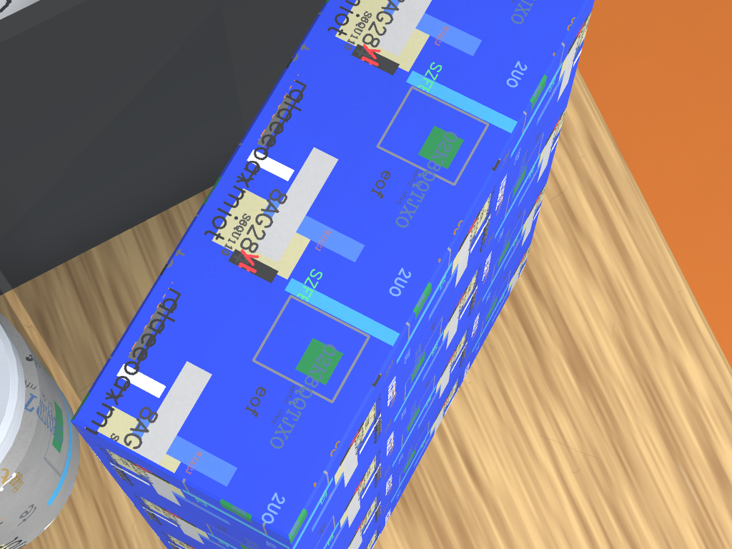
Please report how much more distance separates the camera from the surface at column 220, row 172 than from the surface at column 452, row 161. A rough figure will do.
Roughly 9 inches farther from the camera.
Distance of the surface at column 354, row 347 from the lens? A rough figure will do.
It's about 15 inches away.
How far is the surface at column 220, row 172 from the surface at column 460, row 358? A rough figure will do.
Looks like 5 inches.
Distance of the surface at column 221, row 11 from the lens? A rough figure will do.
It's roughly 20 inches from the lens.
